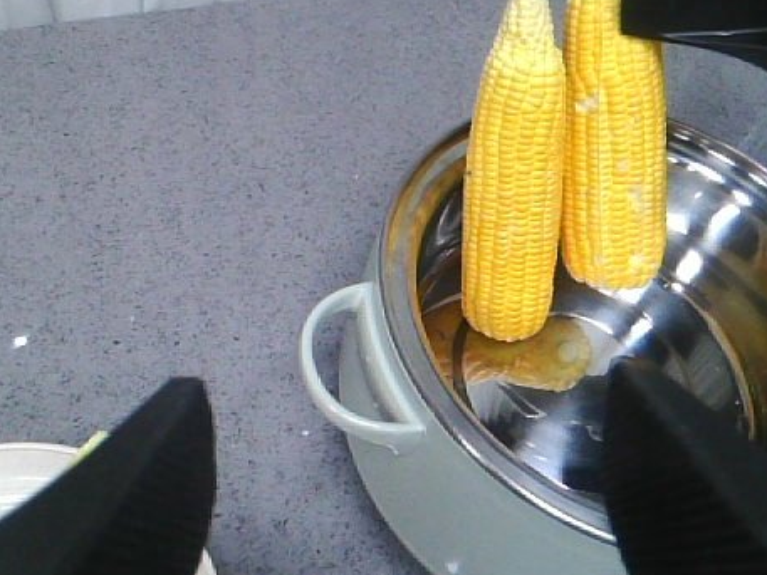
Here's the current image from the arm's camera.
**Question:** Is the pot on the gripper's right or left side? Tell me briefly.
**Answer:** Going by the photo, right.

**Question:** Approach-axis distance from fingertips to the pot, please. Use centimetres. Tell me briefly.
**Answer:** Around 27.6 cm forward.

